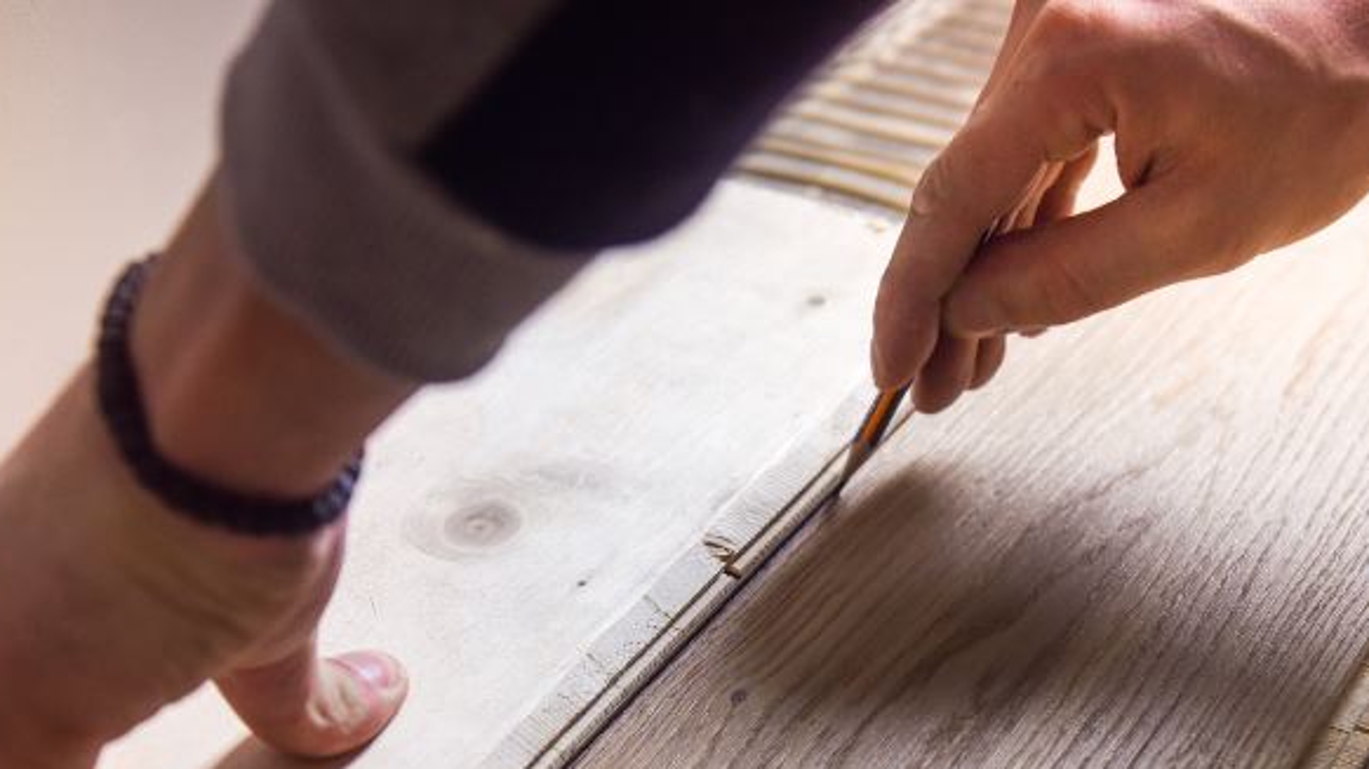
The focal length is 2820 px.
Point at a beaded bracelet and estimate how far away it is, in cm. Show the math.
Pixel: (175, 476)
Opposite edges: (97, 346), (302, 535)
Size in the image = sqrt((302 - 97)^2 + (535 - 346)^2) = 279 px
Physical size: about 7.0 cm
Distance = focal length * physical size / size in the image = 2820 * 7.0 / 279 = 70.8 cm
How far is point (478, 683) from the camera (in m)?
0.924
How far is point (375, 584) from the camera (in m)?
0.968
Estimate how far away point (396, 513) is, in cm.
100.3
